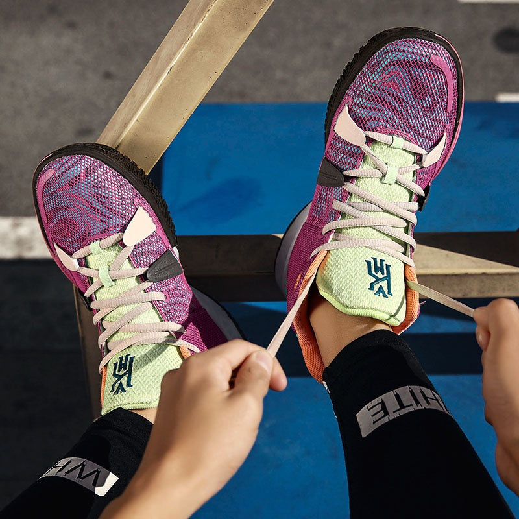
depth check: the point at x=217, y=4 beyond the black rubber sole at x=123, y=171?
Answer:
No.
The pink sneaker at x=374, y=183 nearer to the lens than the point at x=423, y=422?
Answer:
No.
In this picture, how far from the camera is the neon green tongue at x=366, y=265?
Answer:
56.3 cm.
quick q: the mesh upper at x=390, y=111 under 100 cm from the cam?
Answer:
Yes.
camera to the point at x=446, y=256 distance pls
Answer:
61.1 cm.
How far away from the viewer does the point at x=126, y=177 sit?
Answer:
59.5 cm.
